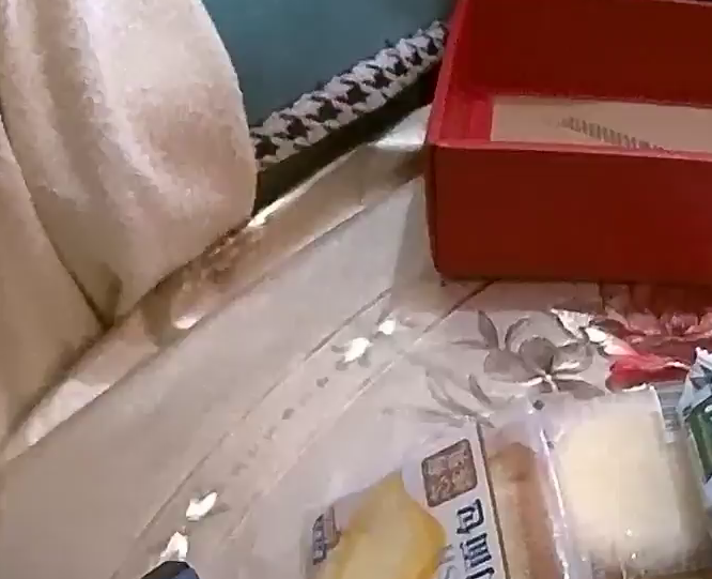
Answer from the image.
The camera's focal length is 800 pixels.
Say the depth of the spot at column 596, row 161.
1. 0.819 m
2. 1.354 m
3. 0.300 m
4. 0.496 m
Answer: 3
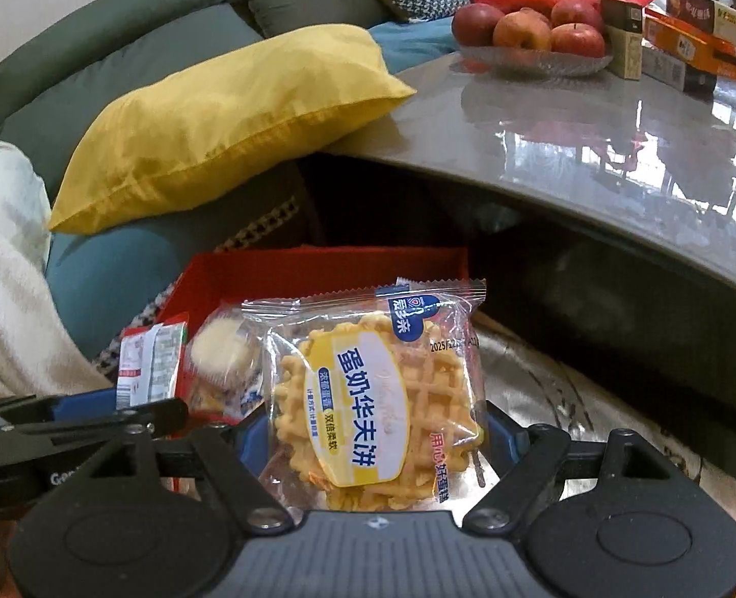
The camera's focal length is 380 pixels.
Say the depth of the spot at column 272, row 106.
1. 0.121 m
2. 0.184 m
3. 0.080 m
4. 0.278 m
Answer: 4
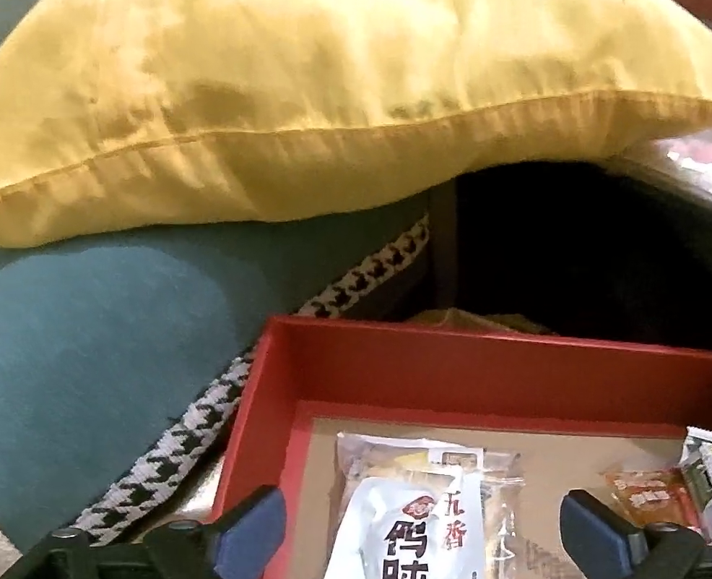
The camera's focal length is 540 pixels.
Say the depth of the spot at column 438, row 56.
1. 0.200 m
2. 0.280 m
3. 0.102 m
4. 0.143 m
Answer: 1
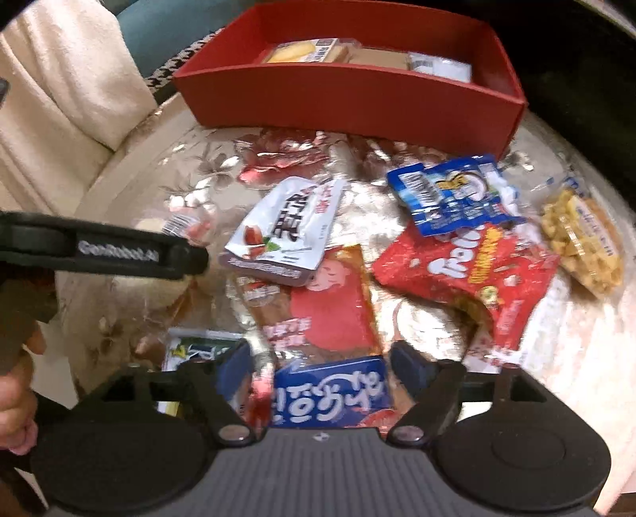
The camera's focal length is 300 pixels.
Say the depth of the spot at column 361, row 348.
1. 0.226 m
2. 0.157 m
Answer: 2
